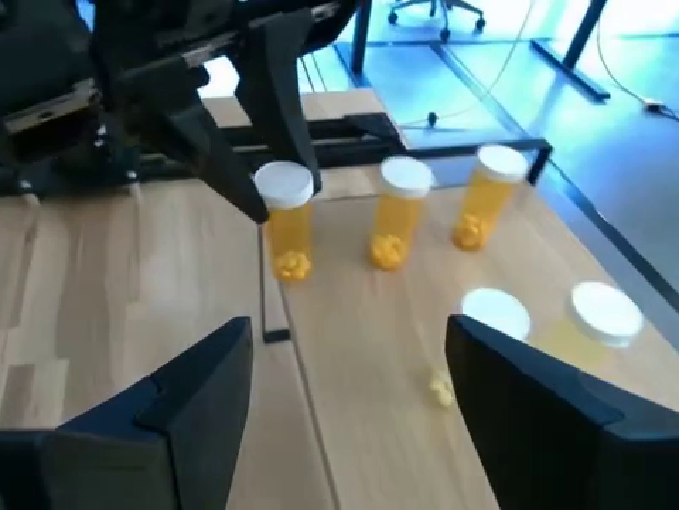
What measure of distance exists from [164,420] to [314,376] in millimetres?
162

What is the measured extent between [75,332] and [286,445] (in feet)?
0.670

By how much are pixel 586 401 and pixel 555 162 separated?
2371 millimetres

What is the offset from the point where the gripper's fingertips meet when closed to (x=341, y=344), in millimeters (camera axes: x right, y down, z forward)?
(-3, 26, 121)

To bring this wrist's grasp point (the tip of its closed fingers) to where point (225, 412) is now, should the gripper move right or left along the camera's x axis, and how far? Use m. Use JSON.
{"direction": "left", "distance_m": 0.025}

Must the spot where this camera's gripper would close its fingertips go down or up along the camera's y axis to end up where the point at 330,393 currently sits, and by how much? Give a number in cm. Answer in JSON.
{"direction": "down", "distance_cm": 4.5}

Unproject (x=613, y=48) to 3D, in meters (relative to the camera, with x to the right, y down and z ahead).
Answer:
(1.832, -1.382, 3.162)

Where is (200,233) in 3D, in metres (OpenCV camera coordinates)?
(-0.146, -0.023, 0.473)

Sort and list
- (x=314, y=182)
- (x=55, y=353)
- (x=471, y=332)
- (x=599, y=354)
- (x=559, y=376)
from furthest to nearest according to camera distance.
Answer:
(x=55, y=353) > (x=314, y=182) > (x=599, y=354) > (x=471, y=332) > (x=559, y=376)

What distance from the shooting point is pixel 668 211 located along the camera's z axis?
2010 mm

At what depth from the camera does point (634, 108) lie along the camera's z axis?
264.3cm

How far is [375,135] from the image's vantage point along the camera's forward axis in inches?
23.66

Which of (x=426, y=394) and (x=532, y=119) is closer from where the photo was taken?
(x=426, y=394)

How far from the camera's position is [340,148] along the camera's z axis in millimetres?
578

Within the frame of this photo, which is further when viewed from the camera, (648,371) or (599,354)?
(648,371)

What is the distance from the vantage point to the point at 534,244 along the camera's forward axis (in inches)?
11.84

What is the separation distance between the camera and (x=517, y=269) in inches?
11.15

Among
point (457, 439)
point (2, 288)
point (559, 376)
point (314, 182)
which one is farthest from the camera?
point (2, 288)

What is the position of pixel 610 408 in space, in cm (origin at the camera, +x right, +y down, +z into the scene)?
(3.8, 2.1, 6.5)

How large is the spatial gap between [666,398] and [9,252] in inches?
20.57

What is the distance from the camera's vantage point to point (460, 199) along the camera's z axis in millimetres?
324

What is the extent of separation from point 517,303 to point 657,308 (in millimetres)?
1771

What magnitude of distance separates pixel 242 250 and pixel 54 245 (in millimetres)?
186

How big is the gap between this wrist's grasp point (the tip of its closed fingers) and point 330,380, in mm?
115

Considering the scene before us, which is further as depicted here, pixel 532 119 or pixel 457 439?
pixel 532 119

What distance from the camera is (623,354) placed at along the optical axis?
247 mm

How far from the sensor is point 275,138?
0.235 metres
